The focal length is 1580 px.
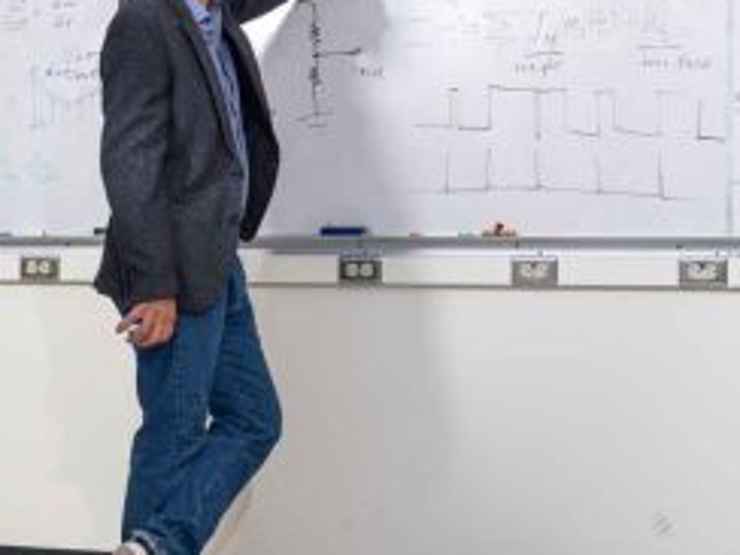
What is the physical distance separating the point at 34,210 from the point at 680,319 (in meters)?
1.53

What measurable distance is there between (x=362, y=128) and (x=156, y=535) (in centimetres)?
105

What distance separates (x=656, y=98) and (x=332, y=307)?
0.86m

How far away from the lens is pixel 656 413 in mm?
3394

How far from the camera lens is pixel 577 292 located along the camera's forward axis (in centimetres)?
342

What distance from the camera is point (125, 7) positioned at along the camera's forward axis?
118 inches

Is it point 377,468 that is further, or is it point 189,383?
point 377,468

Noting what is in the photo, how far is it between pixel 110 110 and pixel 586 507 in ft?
4.40

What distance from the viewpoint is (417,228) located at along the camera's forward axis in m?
3.50

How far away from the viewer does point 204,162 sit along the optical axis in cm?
299

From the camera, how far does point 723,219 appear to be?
10.9ft

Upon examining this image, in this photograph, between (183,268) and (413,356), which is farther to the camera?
(413,356)

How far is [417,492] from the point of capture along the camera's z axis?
11.6ft

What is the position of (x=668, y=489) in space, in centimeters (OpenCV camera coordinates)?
(64, 46, 339)

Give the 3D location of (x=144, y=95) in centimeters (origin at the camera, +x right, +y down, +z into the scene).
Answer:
(-42, -34, 294)

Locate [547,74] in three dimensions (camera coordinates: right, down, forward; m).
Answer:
(0.38, -0.44, 3.40)

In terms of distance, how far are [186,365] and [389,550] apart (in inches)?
32.3

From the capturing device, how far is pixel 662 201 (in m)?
3.35

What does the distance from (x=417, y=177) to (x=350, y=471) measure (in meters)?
0.68

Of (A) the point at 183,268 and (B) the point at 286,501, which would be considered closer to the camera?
(A) the point at 183,268

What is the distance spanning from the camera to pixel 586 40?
3.38m
